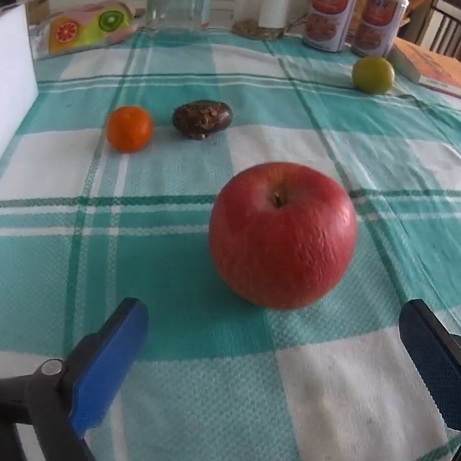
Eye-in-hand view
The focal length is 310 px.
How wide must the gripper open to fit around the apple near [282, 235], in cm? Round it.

6 centimetres.

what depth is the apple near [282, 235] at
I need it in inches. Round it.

5 inches.

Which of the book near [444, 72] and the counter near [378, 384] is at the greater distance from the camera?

The book.

